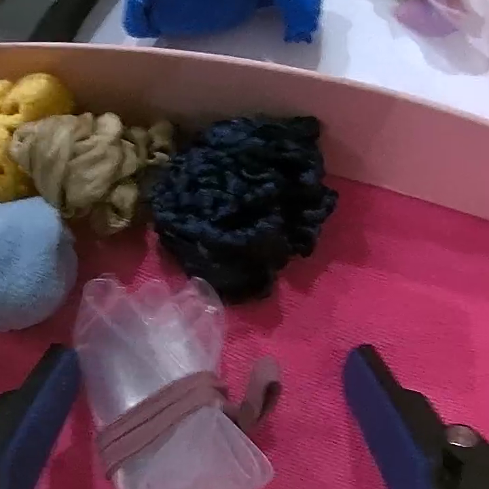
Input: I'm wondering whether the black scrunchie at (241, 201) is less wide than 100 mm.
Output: yes
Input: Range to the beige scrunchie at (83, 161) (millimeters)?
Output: Estimated at 116 mm.
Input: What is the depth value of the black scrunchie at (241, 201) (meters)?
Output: About 0.107 m.
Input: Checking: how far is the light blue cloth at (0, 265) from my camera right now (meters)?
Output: It's 0.102 m away.
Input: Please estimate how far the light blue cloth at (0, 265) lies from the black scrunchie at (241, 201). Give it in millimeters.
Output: My estimate is 66 mm.
